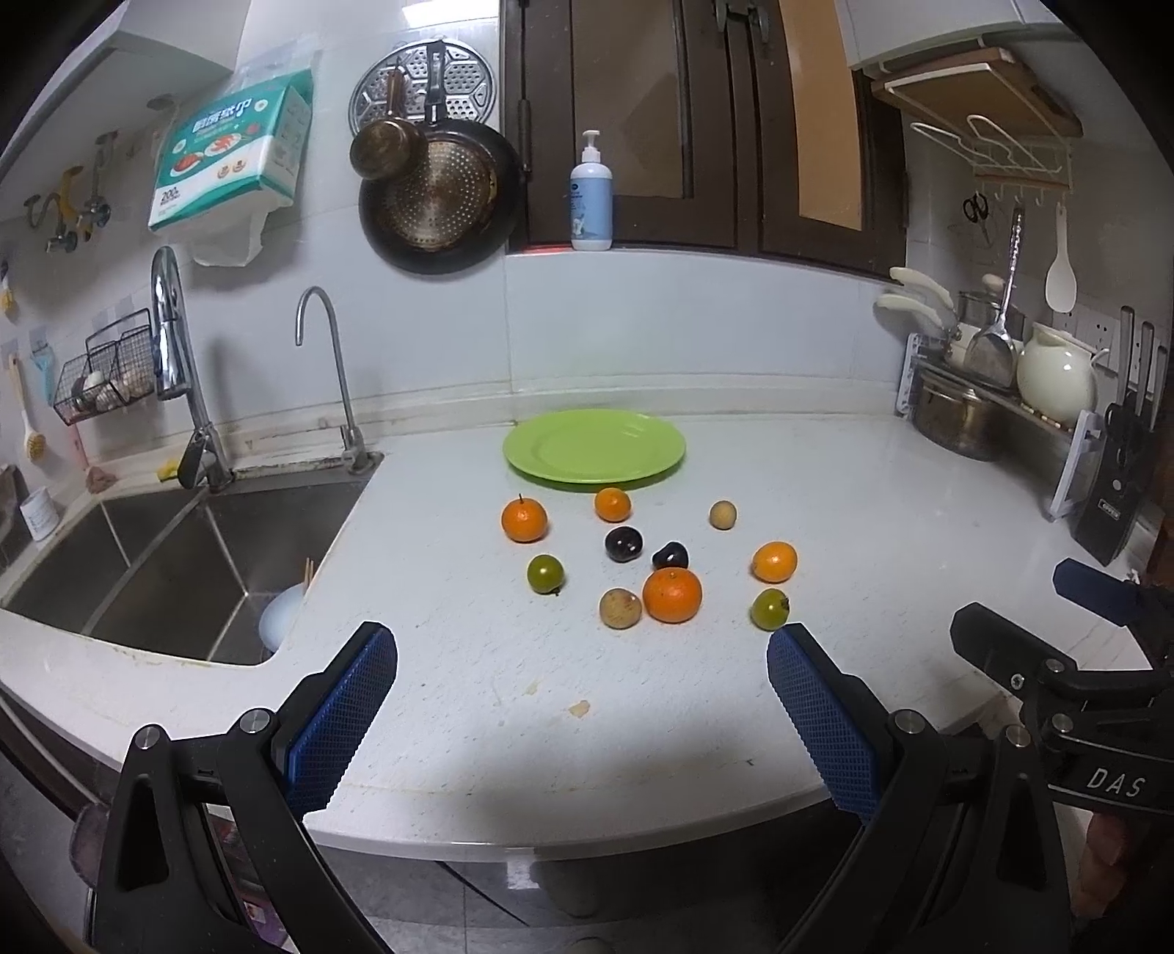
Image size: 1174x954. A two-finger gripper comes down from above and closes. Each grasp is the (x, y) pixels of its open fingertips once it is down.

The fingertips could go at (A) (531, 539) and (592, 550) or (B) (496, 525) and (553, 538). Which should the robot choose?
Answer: B

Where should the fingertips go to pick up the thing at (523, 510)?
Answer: [[495, 553], [555, 511]]

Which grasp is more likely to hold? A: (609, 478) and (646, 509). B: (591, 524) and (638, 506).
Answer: B

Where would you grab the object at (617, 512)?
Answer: [[573, 519], [651, 509]]

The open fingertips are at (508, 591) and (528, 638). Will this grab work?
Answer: No

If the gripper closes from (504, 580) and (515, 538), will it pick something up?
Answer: No

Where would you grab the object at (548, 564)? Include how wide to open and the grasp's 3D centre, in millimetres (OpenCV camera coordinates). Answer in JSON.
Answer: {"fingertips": [[515, 586], [577, 580]], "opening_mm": 48, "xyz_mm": [-27, 65, 338]}

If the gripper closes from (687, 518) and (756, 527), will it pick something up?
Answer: Yes

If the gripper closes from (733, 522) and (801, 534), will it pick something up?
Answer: No

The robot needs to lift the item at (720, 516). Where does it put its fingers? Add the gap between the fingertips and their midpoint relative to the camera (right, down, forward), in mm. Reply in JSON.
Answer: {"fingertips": [[687, 520], [755, 523]], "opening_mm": 66, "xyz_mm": [130, 22, 406]}

